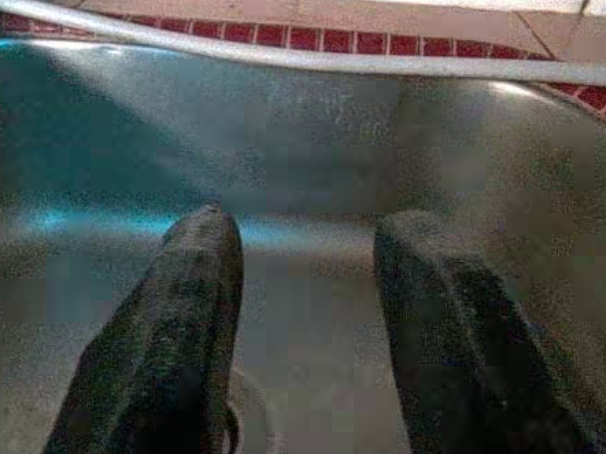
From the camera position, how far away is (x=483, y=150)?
1.053 ft

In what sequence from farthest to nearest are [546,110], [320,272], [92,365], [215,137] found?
1. [320,272]
2. [215,137]
3. [546,110]
4. [92,365]

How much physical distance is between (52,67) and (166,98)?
6.8 centimetres

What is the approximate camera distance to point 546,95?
299 mm

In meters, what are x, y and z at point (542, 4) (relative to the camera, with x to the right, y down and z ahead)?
(0.158, -0.148, 0.376)

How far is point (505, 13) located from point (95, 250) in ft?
1.04

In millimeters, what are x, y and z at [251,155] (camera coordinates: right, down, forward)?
(-33, -44, 345)

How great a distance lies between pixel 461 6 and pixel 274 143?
16.1 cm

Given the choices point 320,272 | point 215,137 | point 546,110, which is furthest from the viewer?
point 320,272

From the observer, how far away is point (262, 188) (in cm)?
36.0

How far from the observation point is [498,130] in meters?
0.31

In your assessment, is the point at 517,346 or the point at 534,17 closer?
the point at 517,346

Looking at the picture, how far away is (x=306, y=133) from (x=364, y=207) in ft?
0.21

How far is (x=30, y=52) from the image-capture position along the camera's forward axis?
306 mm

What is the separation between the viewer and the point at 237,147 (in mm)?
341

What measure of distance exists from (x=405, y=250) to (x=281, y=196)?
0.28 m

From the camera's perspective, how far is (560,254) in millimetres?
292

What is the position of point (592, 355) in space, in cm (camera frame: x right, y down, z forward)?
(13.1, 5.8, 26.4)

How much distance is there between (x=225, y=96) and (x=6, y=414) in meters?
0.21

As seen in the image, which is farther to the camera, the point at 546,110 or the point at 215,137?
the point at 215,137

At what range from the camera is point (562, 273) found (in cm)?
29.1

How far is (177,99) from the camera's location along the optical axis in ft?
1.06

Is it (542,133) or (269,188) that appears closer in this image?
(542,133)
